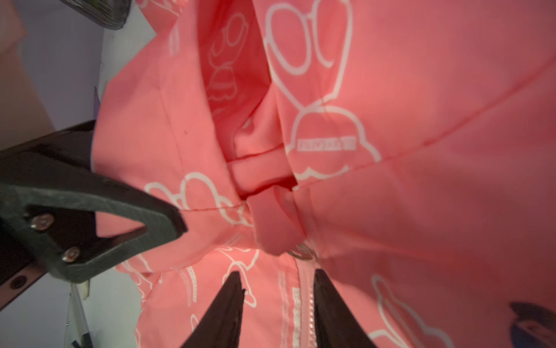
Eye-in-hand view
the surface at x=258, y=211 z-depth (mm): 86
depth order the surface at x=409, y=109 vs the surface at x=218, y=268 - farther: surface at x=218, y=268
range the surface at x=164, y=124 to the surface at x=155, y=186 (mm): 26
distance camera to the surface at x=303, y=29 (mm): 72
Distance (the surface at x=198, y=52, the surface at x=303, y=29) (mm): 42
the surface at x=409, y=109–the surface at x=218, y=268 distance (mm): 165
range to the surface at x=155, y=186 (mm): 89
